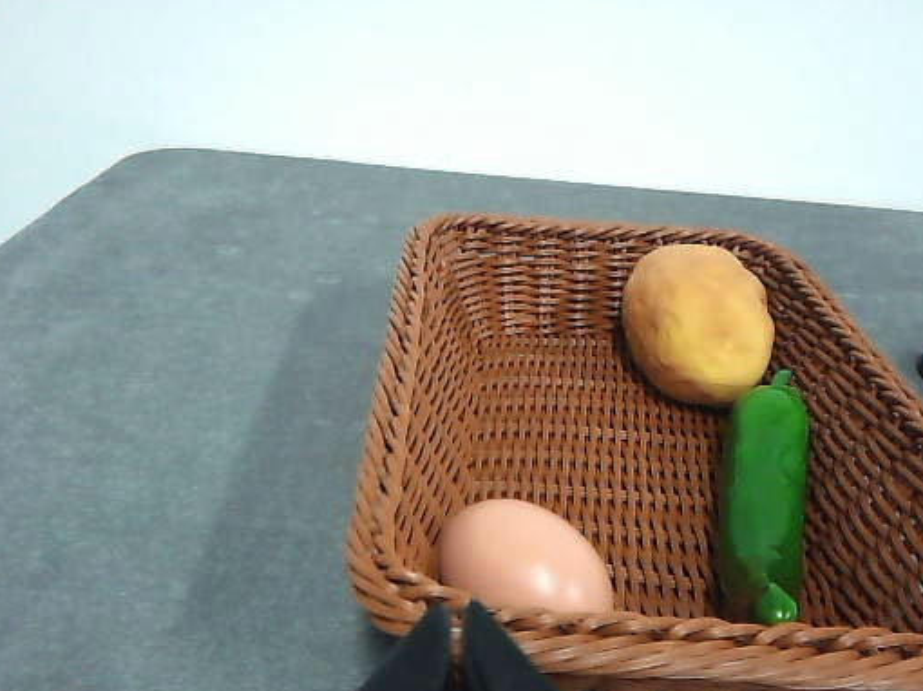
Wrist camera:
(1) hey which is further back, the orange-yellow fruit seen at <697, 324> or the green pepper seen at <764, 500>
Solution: the orange-yellow fruit
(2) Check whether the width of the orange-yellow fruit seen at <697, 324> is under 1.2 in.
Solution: no
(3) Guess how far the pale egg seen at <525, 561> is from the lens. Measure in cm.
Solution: 23.4 cm
